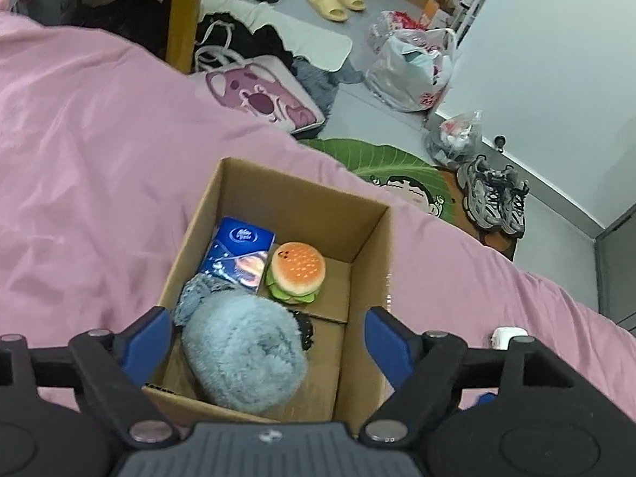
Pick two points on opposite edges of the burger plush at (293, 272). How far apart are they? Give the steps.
Physical size ≈ 4.7 cm
Opposite edges: (269, 264), (322, 283)
Size in pixels = √((322 − 269)² + (283 − 264)²) = 56 px
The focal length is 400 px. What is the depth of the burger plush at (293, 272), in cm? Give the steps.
Distance = focal length × physical size ÷ size in pixels = 400 × 4.7 ÷ 56 = 33.6 cm
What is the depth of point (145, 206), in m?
0.370
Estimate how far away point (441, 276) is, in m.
0.398
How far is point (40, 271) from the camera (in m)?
0.303
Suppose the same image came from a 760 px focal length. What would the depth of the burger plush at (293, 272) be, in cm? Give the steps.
Distance = focal length × physical size ÷ size in pixels = 760 × 4.7 ÷ 56 = 63.8 cm
